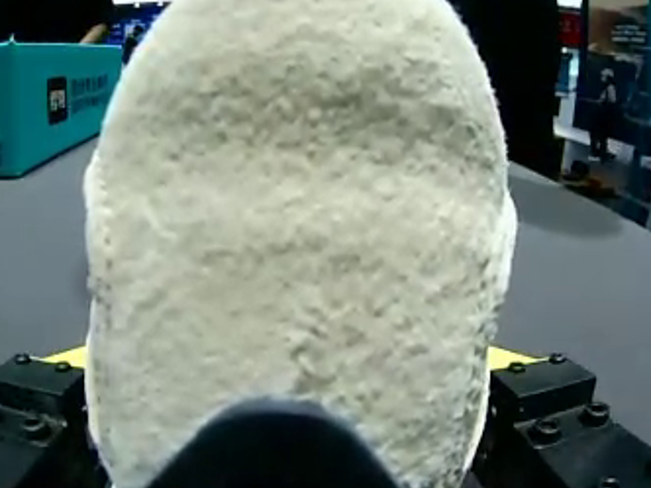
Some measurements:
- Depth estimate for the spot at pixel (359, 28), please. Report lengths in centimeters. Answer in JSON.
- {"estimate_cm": 4.9}
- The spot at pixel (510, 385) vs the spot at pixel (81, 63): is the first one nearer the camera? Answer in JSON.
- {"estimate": true}
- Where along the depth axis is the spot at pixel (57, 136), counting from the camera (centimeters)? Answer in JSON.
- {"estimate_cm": 41.2}
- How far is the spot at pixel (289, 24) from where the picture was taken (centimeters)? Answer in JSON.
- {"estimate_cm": 4.8}
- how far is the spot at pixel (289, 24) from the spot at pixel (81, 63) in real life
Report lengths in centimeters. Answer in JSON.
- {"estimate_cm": 55.4}
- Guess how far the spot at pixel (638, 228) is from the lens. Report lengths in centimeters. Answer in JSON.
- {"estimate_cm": 31.5}
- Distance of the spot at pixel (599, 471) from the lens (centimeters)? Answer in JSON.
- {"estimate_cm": 4.8}
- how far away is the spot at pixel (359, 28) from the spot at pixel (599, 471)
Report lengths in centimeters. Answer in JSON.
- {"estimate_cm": 7.6}
